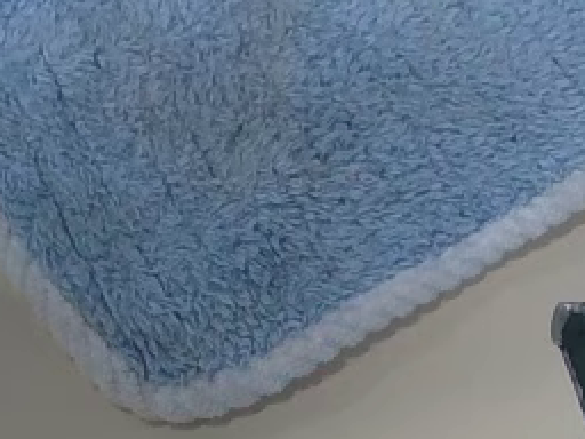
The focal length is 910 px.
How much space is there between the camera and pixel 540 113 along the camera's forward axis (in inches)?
8.86

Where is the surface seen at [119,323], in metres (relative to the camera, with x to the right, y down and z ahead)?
(-0.035, 0.021, 0.185)

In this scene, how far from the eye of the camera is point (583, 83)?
9.10 inches

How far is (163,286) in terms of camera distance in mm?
189

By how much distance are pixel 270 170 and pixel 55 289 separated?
0.179 ft

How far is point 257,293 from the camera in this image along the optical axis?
193mm

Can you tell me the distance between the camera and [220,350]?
18.6cm

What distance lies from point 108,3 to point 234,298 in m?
0.08

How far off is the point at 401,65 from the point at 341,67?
15 millimetres

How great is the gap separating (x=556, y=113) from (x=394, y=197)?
49mm

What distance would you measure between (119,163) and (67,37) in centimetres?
3.5

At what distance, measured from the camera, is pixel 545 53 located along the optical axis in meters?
0.23

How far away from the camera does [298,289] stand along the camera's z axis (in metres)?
0.20

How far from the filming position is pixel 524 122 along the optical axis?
22.3cm

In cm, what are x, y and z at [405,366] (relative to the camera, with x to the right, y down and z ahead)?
(2.3, 3.1, 19.4)

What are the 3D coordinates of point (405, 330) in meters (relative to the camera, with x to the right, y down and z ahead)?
(0.024, 0.024, 0.197)

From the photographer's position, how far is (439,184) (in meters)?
0.21
